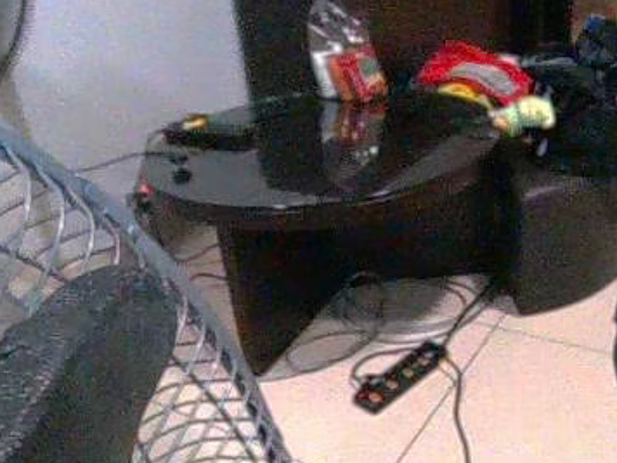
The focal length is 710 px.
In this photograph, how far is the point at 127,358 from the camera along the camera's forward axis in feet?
0.279

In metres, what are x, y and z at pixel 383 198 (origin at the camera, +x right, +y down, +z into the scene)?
(0.117, -0.049, 1.079)

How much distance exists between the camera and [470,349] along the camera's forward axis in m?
1.258

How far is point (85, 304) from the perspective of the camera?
82 mm

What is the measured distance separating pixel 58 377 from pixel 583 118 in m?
1.253

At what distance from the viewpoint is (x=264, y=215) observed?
3.539 ft

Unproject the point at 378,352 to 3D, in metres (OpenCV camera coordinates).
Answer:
(0.130, 0.225, 1.279)

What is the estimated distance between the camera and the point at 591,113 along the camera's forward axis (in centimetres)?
119.4

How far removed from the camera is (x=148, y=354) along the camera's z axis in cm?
9.3

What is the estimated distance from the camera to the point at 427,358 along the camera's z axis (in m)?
1.252

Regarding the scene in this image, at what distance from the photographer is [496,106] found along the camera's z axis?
1.563 m

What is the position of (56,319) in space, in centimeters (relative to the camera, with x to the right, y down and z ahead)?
(-2.8, 1.0, 7.8)

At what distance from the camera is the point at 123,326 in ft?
0.279
